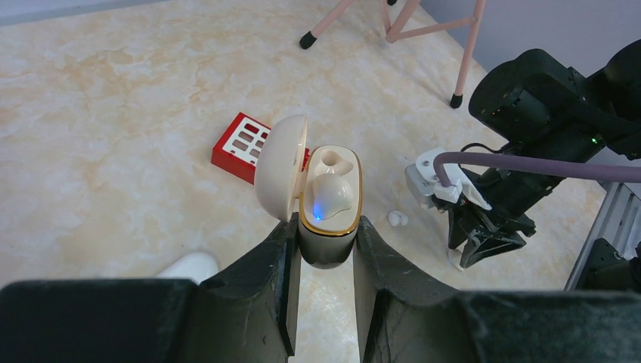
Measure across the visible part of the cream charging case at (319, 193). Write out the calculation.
Actual size ≈ 4.8 cm
Endpoints: (269, 132), (354, 236)
Apparent size = √((354 - 269)² + (236 - 132)²) = 134 px
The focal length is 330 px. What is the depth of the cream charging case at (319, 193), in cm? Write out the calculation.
Distance from the camera = focal length × actual size / apparent size = 330 × 4.8 / 134 = 11.8 cm
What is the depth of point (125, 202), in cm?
33.0
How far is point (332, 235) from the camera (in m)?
0.110
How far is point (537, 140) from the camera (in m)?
0.296
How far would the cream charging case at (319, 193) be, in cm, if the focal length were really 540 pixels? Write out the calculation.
Distance from the camera = focal length × actual size / apparent size = 540 × 4.8 / 134 = 19.3 cm
